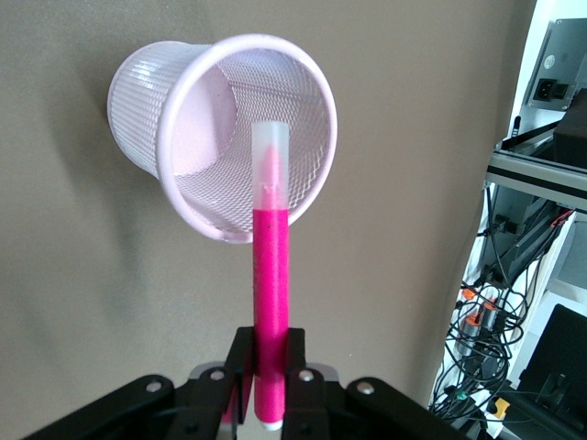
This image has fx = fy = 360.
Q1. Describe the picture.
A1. A black gripper holds a pink marker in front of a pale pink mesh cup lying on its side on a plain gray-beige surface, with tangled cables and electronic equipment at the right.

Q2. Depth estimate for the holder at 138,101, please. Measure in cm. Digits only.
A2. 16.6

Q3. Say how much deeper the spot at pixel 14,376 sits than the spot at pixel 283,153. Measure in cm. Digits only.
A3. 8.0

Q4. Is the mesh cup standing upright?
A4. No, the mesh cup is lying on its side.

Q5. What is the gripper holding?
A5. It is holding a bright pink marker with a translucent cap.

